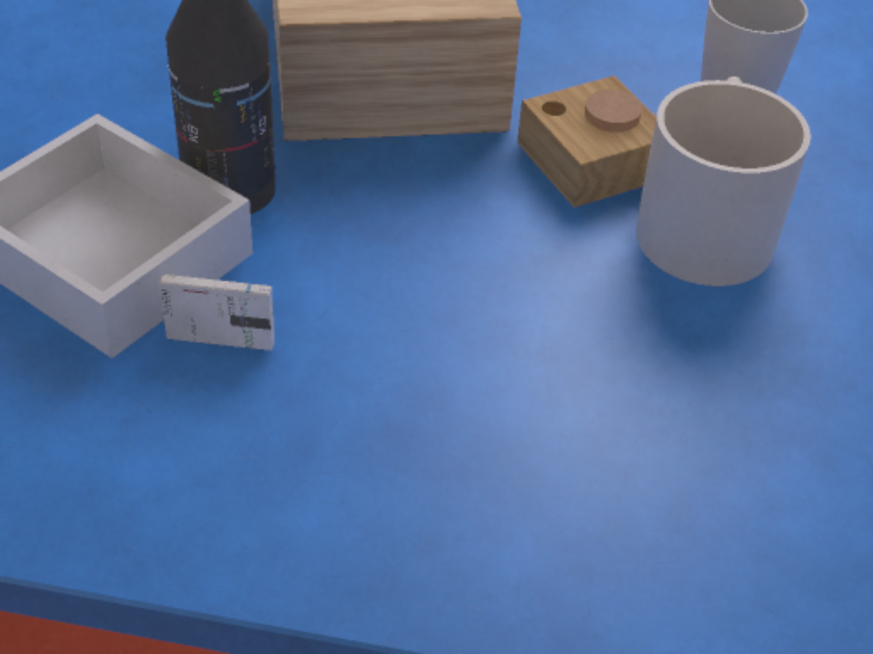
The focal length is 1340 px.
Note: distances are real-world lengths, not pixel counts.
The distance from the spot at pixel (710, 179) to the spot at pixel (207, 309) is 0.282 metres.
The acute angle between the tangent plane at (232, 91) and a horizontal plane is 90°.
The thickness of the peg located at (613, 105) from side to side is 0.035 metres.
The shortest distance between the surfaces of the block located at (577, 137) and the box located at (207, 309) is 0.214 metres.
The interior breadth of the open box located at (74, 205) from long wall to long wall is 0.097 metres.
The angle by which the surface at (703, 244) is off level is 89°.
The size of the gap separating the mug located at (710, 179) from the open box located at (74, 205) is 0.230 metres.
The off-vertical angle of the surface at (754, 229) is 1°.
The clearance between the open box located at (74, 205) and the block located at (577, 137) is 0.196 metres.
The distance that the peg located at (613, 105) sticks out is 0.007 metres.
